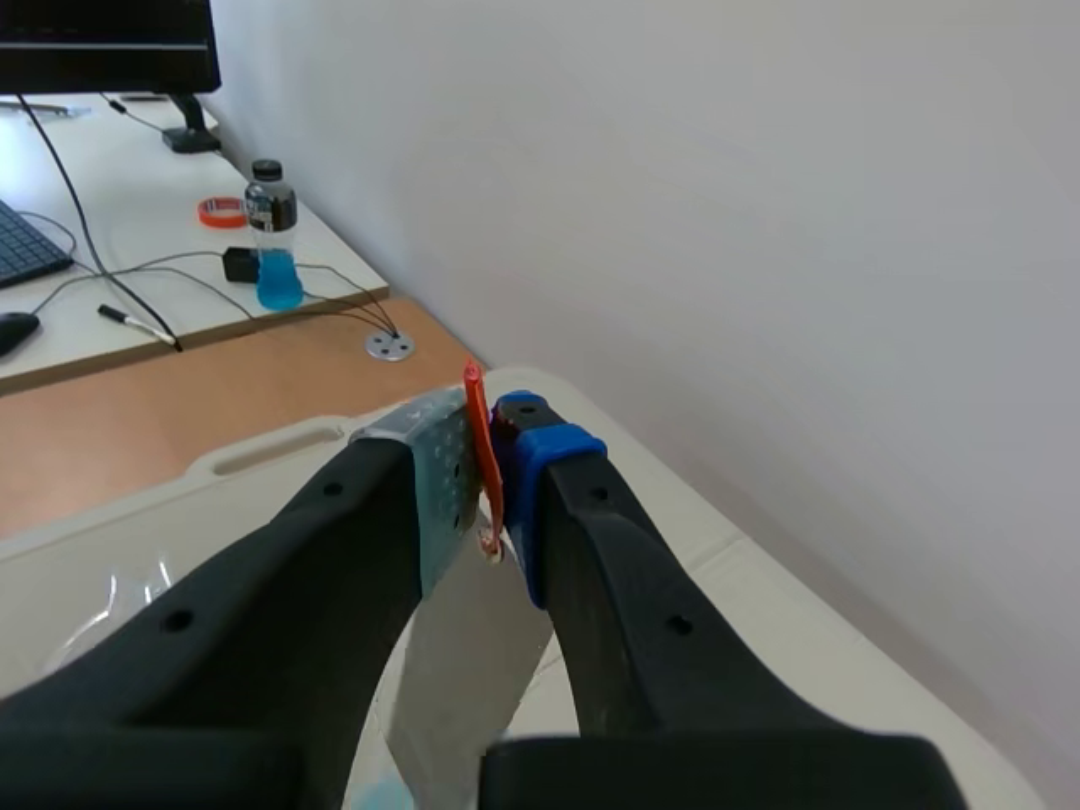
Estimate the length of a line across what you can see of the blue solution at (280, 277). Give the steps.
Physical size ~ 9.1 cm
Opposite edges: (280, 250), (280, 309)
Size in the image = 309 - 250 = 59 px
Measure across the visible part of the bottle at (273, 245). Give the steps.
Physical size ~ 22.7 cm
Opposite edges: (267, 160), (278, 310)
Size in the image = sqrt((278 - 267)**2 + (310 - 160)**2) = 150 px
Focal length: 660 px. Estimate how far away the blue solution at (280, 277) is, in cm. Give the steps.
Depth = focal length * physical size / size in the image = 660 * 9.1 / 59 = 101.8 cm
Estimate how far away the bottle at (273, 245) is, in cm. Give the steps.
Depth = focal length * physical size / size in the image = 660 * 22.7 / 150 = 99.9 cm
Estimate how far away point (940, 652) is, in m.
0.584
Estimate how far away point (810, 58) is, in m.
0.513
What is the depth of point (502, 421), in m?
0.121
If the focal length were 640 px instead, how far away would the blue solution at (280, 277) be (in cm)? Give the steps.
Depth = focal length * physical size / size in the image = 640 * 9.1 / 59 = 98.7 cm
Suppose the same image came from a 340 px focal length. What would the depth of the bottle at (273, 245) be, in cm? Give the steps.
Depth = focal length * physical size / size in the image = 340 * 22.7 / 150 = 51.5 cm
